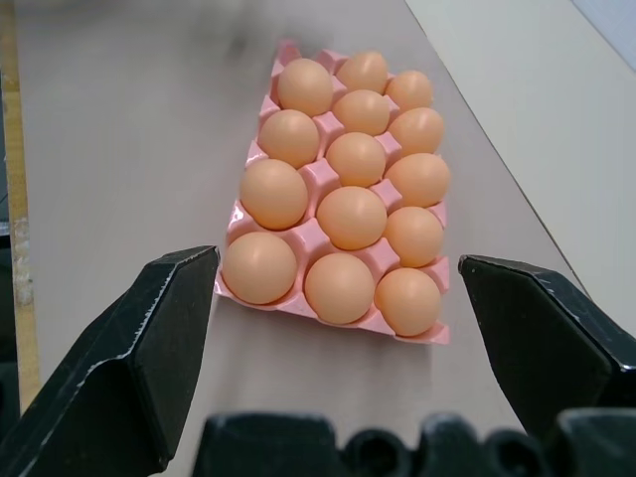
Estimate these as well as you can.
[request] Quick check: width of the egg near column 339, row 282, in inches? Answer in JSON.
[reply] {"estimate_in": 1.4}
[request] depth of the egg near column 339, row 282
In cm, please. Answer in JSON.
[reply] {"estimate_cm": 20.8}
